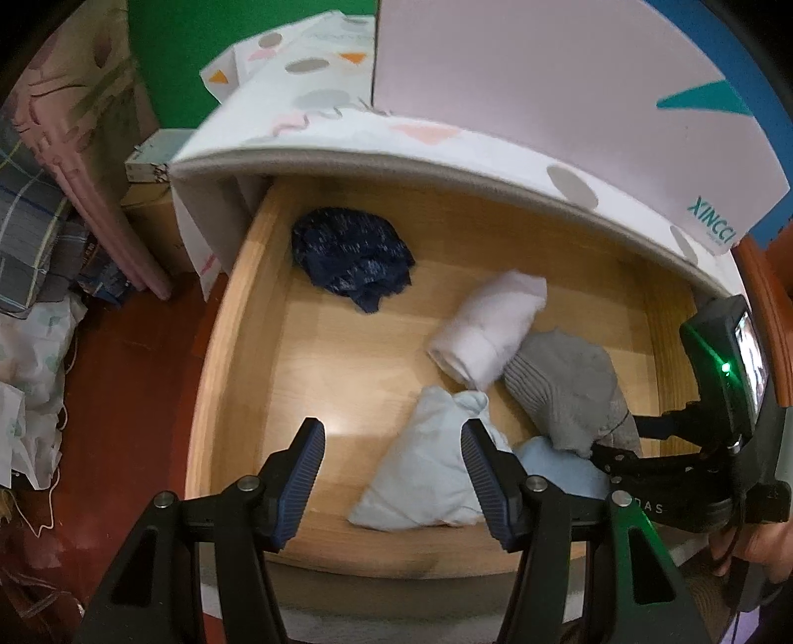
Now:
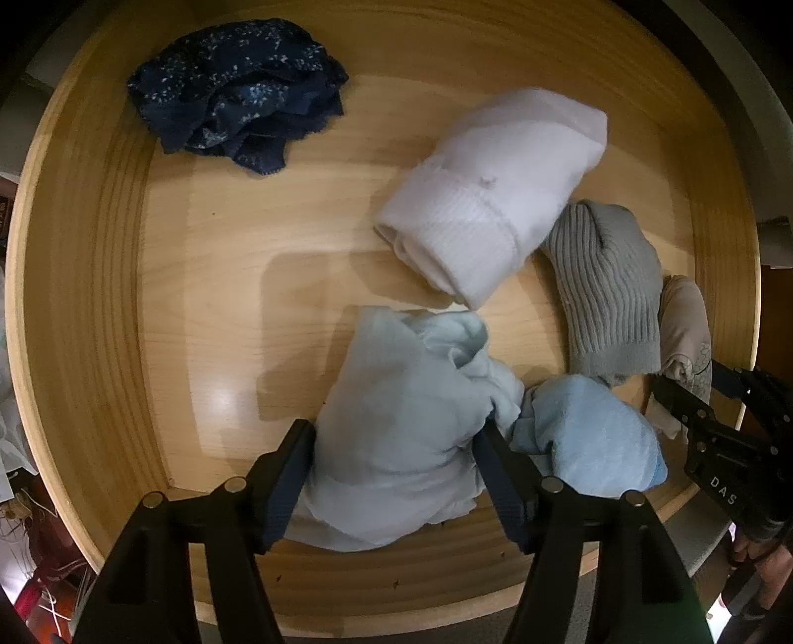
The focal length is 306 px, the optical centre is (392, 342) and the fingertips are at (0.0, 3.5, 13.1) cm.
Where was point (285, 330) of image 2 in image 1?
[371, 401]
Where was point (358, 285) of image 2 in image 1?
[415, 382]
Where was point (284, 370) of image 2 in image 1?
[368, 425]
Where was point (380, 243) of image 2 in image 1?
[429, 361]
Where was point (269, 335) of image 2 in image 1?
[361, 403]
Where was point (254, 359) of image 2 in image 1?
[350, 416]
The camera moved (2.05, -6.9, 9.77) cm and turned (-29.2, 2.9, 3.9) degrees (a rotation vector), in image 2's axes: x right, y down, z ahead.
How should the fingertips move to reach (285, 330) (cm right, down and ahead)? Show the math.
In image 1: (371, 401)
Lens distortion: small
Corrected for the turn = (371, 401) rotated by (29.2, -2.9, -3.9) degrees = (353, 243)
Disparity in y = 243 − 330 = -87 px
Pixels from centre = 243 − 342 = -99 px
Depth = (focal length × move down − pixels from centre × move ahead) ÷ disparity = (306 × (-6.9) − (-99) × 9.77) ÷ (-87) = (-2111.4 − (-967.23)) ÷ (-87) = -1144.17 ÷ (-87) = 13.2 cm
Right of the camera ≈ -4.8 cm
Down from the camera ≈ -0.5 cm
From the fingertips = (right, down, depth) − fingertips = (-4.8, -0.5, 13.2) − (0.0, 3.5, 13.1) = (-4.8, -4.0, 0.1) cm
Is that point where the fingertips would close? no
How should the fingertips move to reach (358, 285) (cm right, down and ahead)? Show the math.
In image 1: (415, 382)
Lens distortion: small
Corrected for the turn = (415, 382) rotated by (29.2, -2.9, -3.9) degrees = (397, 219)
Disparity in y = 219 − 285 = -66 px
Pixels from centre = 219 − 342 = -123 px
Depth = (focal length × move down − pixels from centre × move ahead) ÷ disparity = (306 × (-6.9) − (-123) × 9.77) ÷ (-66) = (-2111.4 − (-1201.71)) ÷ (-66) = -909.69 ÷ (-66) = 13.8 cm
Right of the camera = (x − centre x) × depth ÷ focal length = (358 − 392) × 13.8 ÷ 306 = -1.5 cm
Down from the camera = (y − centre y) × depth ÷ focal length = (285 − 342) × 13.8 ÷ 306 = -2.6 cm
From the fingertips = (right, down, depth) − fingertips = (-1.5, -2.6, 13.8) − (0.0, 3.5, 13.1) = (-1.5, -6.1, 0.7) cm
Is that point where the fingertips would close? no
